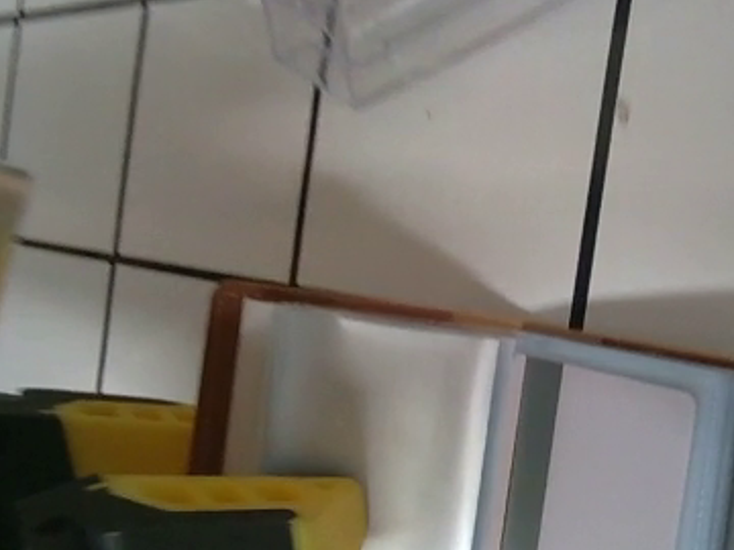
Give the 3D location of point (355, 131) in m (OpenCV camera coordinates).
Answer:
(-0.003, -0.043, 0.245)

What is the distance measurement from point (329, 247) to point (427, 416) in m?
0.069

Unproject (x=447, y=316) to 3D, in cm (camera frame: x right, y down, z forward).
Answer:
(2.2, 1.1, 21.5)

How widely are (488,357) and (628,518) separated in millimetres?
59

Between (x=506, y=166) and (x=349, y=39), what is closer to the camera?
(x=506, y=166)

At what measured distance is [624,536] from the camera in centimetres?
15.8

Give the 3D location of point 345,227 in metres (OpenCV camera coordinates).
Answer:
(-0.006, -0.014, 0.244)

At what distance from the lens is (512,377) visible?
193 millimetres

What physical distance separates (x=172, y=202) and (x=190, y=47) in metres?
0.056

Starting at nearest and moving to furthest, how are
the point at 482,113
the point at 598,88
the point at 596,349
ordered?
the point at 596,349 → the point at 598,88 → the point at 482,113

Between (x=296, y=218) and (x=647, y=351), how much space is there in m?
0.123

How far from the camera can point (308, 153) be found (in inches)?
10.13

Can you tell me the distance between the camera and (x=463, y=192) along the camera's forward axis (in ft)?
0.710

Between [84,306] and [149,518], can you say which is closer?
[149,518]

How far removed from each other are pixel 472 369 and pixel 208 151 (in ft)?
0.446

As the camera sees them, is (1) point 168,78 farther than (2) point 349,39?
Yes

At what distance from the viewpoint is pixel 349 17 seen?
24.9cm

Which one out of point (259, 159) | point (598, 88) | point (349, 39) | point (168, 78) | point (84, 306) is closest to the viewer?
point (598, 88)

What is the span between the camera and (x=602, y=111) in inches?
7.54

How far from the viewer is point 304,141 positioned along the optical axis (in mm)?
259

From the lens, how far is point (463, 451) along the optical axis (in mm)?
202

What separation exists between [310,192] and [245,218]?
0.031 m

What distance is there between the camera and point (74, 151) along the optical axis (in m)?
0.350
